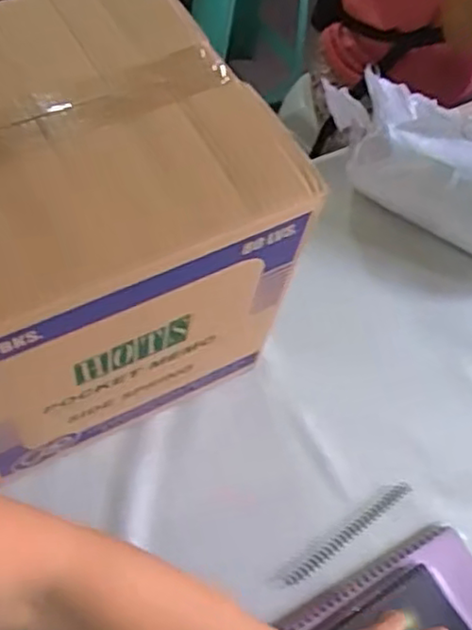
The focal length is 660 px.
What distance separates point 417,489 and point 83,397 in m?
0.377

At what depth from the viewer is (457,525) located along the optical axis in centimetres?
69.6

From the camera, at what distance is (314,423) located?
73.8 cm

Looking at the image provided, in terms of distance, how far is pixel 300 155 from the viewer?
0.483 metres

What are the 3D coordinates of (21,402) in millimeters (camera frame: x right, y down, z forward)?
(-166, 68, 492)

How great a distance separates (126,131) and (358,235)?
17.92 inches

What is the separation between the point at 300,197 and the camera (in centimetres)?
46.1

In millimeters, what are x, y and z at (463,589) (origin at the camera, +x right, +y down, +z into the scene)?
(213, 259, 636)

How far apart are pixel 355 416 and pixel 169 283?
36.7cm

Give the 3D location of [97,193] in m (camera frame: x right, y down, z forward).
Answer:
(-0.096, -0.084, 0.449)

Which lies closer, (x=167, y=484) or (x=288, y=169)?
(x=288, y=169)

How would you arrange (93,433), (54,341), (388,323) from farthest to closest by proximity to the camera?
(388,323) → (93,433) → (54,341)

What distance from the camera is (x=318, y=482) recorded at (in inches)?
27.89

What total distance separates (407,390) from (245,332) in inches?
9.81

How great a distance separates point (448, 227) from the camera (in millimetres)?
830

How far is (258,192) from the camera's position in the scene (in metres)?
0.464

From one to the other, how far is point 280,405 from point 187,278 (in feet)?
1.030

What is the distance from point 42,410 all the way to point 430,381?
45.7cm

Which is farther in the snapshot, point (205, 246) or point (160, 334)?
point (160, 334)

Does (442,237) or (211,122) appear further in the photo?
(442,237)

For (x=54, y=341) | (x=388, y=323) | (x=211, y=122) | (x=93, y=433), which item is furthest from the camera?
(x=388, y=323)

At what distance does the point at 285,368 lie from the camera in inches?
29.60

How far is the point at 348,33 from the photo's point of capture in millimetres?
1297
